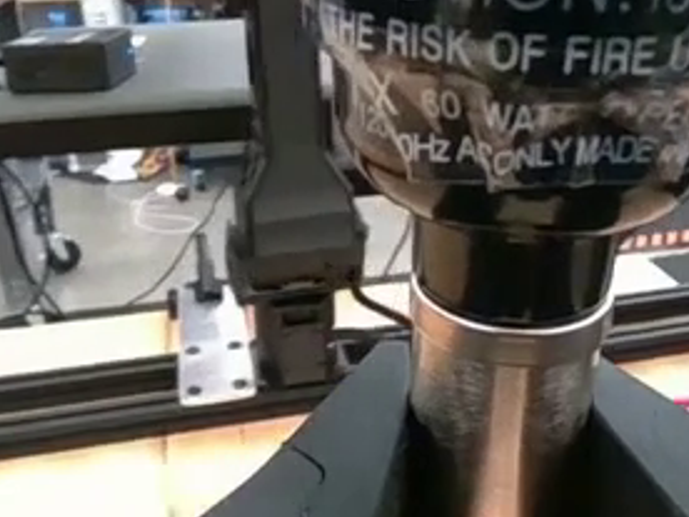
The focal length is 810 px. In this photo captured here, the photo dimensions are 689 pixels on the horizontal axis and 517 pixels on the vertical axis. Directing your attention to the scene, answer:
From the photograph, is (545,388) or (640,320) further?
(640,320)

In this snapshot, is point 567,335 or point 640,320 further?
point 640,320

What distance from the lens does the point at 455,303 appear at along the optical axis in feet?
0.246

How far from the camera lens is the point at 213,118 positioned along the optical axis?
0.549m

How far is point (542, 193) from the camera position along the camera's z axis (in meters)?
0.065

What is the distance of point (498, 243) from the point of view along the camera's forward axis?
7.1 cm

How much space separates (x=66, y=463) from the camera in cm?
43.0

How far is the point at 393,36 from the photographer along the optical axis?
0.063 meters

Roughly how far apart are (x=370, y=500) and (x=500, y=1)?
39mm

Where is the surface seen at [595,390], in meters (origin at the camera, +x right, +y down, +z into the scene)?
(0.027, 0.014, 0.084)

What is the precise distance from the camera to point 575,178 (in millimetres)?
64

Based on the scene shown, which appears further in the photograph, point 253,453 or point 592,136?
point 253,453

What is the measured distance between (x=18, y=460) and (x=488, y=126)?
1.397 feet

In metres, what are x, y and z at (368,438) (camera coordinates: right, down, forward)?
(0.002, 0.017, 0.075)

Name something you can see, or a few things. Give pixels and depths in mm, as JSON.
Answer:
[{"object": "black socket", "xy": [527, 11], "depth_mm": 57}]

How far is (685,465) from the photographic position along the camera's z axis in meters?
0.068

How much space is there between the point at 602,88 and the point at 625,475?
0.117 feet

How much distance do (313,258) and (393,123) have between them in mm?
375
